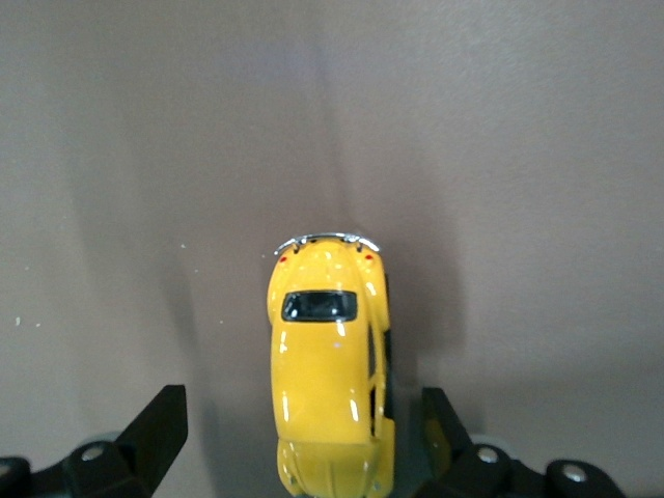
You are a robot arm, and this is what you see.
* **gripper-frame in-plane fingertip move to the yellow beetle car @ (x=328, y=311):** 1 cm right / 4 cm up
